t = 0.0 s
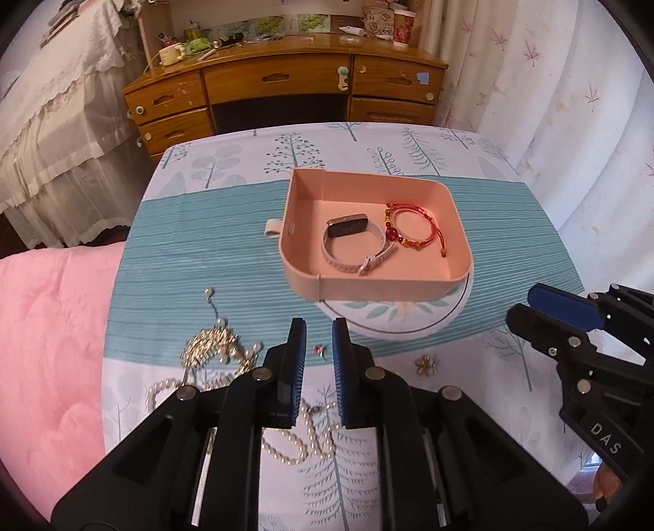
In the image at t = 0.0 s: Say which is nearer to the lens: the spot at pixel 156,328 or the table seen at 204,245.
the spot at pixel 156,328

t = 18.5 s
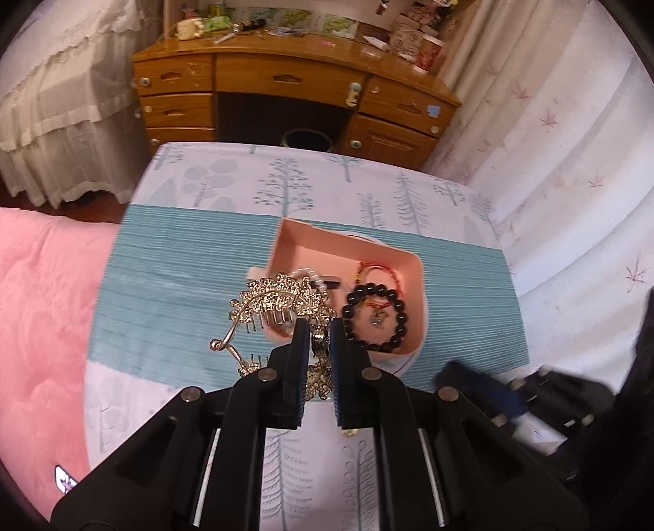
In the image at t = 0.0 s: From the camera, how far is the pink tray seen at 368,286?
20.3 centimetres

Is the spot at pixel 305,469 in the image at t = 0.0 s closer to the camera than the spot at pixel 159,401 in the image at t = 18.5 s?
yes

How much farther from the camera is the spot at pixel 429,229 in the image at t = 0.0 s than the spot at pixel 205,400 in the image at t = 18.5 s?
21.1 centimetres

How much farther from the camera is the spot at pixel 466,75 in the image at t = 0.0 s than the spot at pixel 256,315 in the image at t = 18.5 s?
42.6 centimetres

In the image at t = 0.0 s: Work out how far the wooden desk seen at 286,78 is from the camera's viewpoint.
67.4 centimetres

